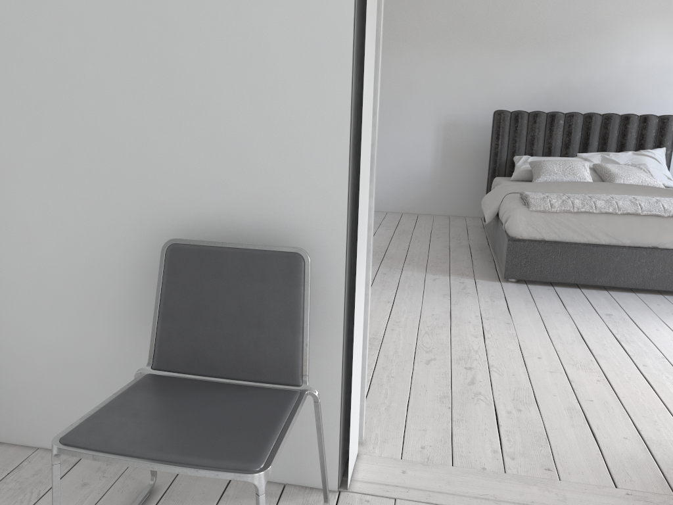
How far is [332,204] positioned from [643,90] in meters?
5.49

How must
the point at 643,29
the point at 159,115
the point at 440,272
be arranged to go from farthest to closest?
the point at 643,29, the point at 440,272, the point at 159,115

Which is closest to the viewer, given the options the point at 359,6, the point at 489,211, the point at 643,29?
the point at 359,6

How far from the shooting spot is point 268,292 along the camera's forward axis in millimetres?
1543

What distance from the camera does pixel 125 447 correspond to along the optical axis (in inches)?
47.8

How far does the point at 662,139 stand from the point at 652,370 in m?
3.56

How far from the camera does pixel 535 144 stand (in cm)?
570

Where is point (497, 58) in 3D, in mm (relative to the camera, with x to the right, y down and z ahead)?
(1669, -1996, 6054)

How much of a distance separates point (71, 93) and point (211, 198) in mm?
505

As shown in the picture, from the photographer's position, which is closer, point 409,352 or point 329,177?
point 329,177

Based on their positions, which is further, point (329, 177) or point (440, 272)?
point (440, 272)

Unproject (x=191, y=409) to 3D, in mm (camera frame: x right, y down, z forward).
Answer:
(-345, 379, 1386)

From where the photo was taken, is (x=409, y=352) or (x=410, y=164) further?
(x=410, y=164)

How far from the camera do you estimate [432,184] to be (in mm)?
6476

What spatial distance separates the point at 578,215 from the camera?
12.7ft

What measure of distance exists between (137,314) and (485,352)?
1758 millimetres

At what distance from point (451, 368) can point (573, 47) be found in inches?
178

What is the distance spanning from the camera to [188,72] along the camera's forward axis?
159cm

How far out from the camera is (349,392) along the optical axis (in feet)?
6.23

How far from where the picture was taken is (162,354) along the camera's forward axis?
5.23 feet

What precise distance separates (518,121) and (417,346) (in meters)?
3.52

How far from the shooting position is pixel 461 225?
5.96 meters

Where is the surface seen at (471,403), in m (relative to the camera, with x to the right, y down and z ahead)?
(0.55, 0.62, 2.38)
